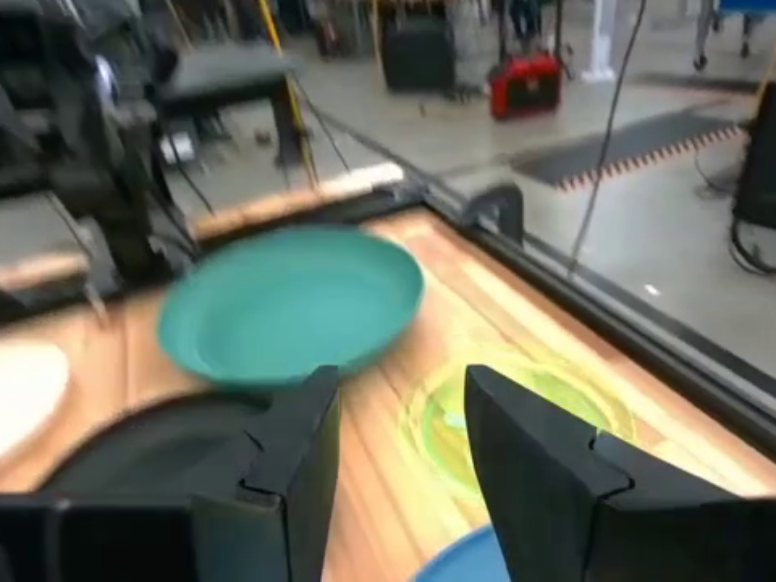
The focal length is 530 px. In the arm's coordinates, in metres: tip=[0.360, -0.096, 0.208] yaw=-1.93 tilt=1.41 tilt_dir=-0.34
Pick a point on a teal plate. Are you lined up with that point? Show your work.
Teal plate: at (291, 307)
Spot straight below the gripper: below the picture
Offset right in the picture ≈ -0.106 m
Offset up in the picture ≈ 0.370 m
Picture right, in the arm's axes = (cos(yaw), sin(yaw)) = (cos(-1.93), sin(-1.93)) = (-0.352, -0.936)
Picture up, in the arm's axes = (-sin(yaw), cos(yaw)) = (0.936, -0.352)
Move = offset right × picture right + offset up × picture up = -0.106 × (-0.352, -0.936) + 0.370 × (0.936, -0.352) = (0.384, -0.031) m
Target = tip + move = (0.360, -0.096) + (0.384, -0.031) = (0.744, -0.127) m
Distance to move = √(0.384² + (-0.031)²) = 0.385 m
Lined up (within 0.02 m)? 0.385 ≥ 0.02, so no
